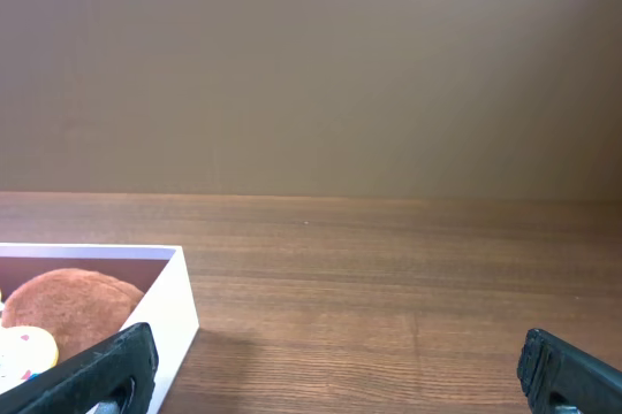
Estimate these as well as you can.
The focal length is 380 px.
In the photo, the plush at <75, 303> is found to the left of the gripper.
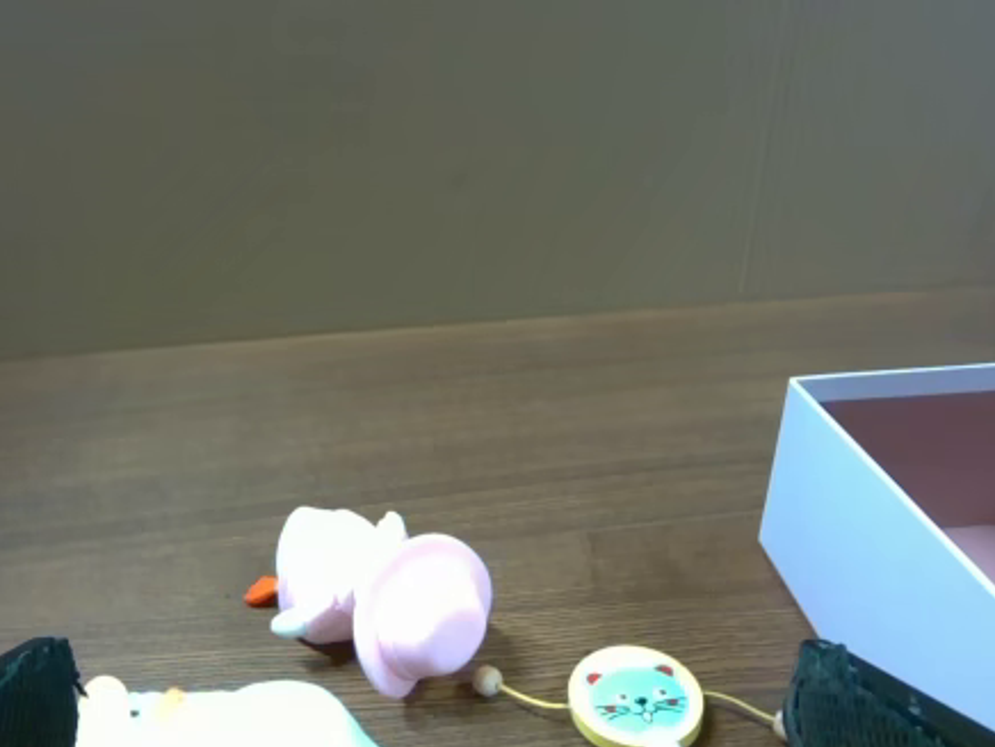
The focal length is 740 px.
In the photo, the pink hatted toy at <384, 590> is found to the left of the gripper.
